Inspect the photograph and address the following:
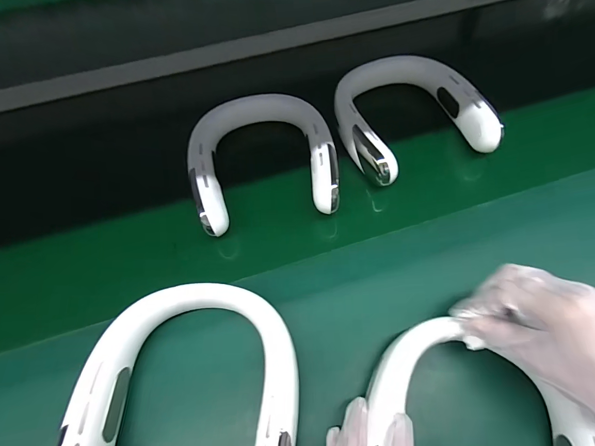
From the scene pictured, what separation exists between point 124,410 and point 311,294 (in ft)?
0.699

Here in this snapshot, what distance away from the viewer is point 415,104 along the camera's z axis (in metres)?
0.515

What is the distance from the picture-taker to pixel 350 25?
4.056 ft

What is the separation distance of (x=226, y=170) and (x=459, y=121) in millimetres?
331

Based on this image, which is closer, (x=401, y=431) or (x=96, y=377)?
(x=401, y=431)

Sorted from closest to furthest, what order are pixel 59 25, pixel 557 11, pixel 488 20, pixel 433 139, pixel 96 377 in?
pixel 96 377, pixel 433 139, pixel 59 25, pixel 557 11, pixel 488 20

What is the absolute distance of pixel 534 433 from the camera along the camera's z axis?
27.9 cm

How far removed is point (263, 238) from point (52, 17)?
0.908 metres

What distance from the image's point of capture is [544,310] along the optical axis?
0.778ft

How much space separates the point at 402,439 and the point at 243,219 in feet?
1.033

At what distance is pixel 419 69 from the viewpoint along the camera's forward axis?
499 millimetres

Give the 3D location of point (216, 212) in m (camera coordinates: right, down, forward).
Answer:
(-0.092, -0.012, 0.384)

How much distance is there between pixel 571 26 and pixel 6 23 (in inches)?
99.72

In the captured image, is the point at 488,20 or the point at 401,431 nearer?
the point at 401,431

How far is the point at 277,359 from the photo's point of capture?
29.2 cm

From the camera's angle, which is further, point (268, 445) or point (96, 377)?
point (96, 377)

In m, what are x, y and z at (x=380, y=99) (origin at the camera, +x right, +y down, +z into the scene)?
(0.132, -0.196, 0.528)

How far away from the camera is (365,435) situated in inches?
10.19

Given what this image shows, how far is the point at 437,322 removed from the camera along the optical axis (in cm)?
29.8

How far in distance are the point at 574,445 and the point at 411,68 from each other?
483 millimetres

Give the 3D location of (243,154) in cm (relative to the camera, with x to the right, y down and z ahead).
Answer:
(-7.4, -9.5, 47.1)

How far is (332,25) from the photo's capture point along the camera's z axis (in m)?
1.234

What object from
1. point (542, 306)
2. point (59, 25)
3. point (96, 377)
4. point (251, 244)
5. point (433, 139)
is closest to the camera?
point (542, 306)
